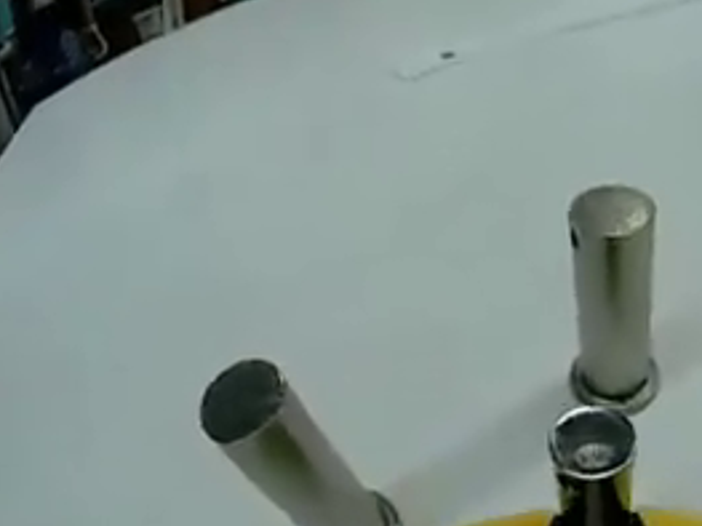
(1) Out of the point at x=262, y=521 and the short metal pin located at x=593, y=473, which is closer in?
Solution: short metal pin located at x=593, y=473
